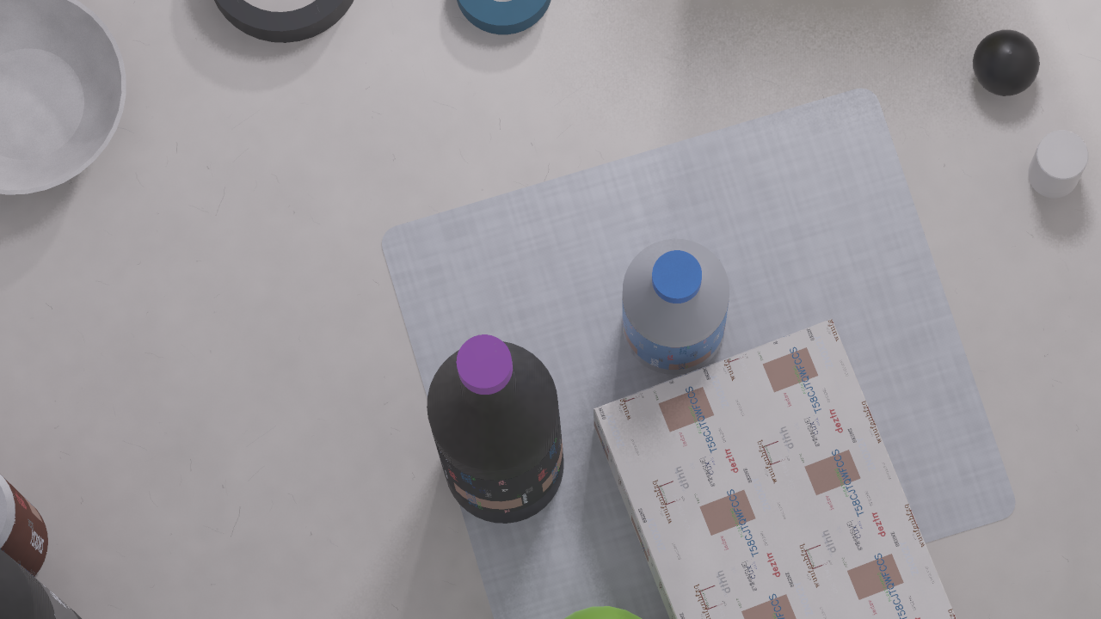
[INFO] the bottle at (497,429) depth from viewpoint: 181 centimeters
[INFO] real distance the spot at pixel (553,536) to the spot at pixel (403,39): 34 centimeters
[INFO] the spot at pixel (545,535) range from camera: 202 centimeters
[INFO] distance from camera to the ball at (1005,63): 204 centimeters
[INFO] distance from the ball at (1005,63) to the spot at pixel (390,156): 40 centimeters
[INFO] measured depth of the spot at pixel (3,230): 208 centimeters
